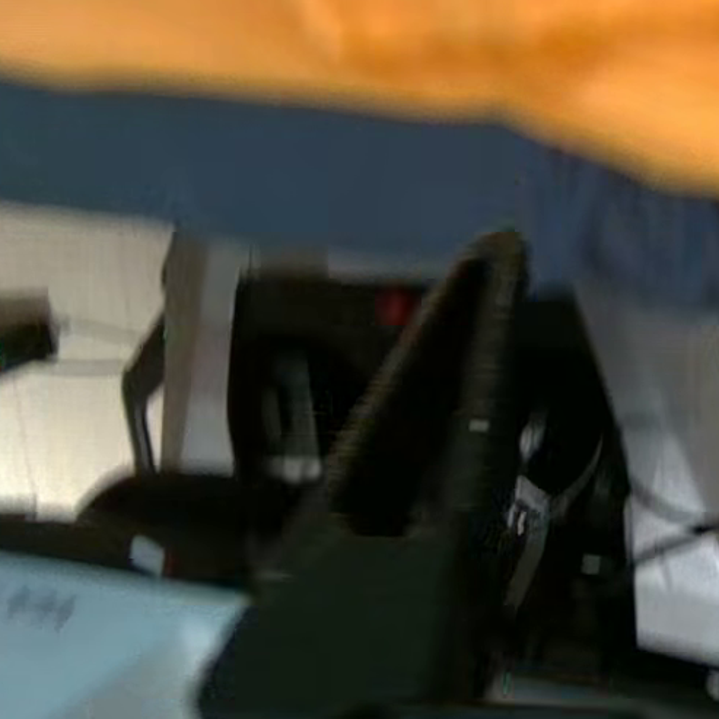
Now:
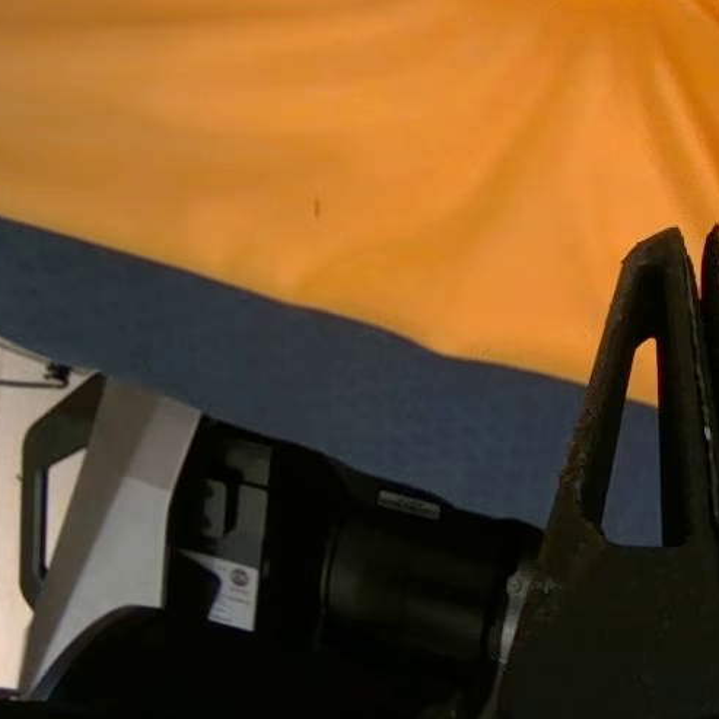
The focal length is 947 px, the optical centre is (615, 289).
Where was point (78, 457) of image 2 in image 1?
[159, 391]
